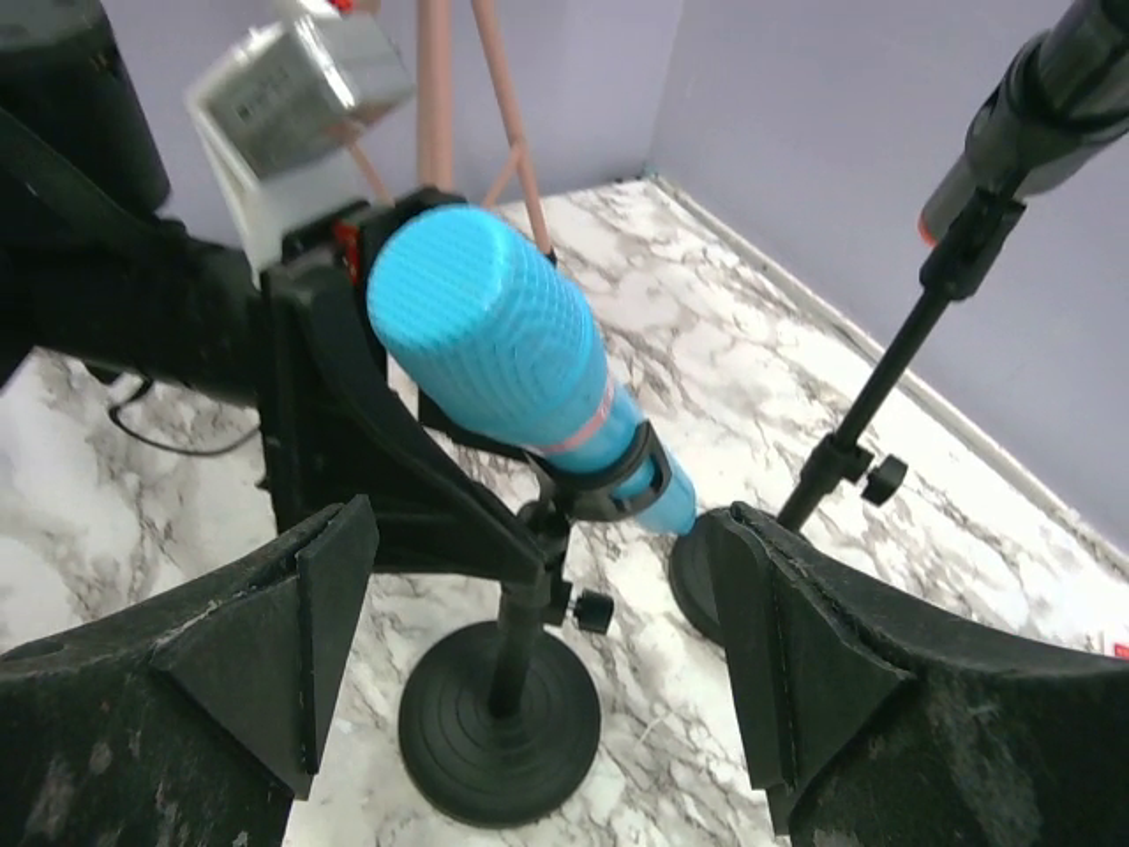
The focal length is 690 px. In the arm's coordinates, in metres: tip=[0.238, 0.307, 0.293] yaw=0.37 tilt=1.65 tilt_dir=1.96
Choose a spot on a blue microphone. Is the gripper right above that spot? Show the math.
Blue microphone: at (496, 336)
Spot straight below the gripper: below the image
Gap right in the image ≈ -0.015 m
Gap up in the image ≈ 0.020 m
Image right, in the arm's axes = (cos(yaw), sin(yaw)) = (cos(0.37), sin(0.37)) = (0.932, 0.362)
Image up, in the arm's axes = (-sin(yaw), cos(yaw)) = (-0.362, 0.932)
Move = gap right × image right + gap up × image up = -0.015 × (0.932, 0.362) + 0.020 × (-0.362, 0.932) = (-0.021, 0.013) m
Goal = tip + move = (0.238, 0.307) + (-0.021, 0.013) = (0.217, 0.320) m
Distance to move = √((-0.021)² + 0.013²) = 0.025 m
Lined up (within 0.02 m)? 0.025 ≥ 0.02, so no
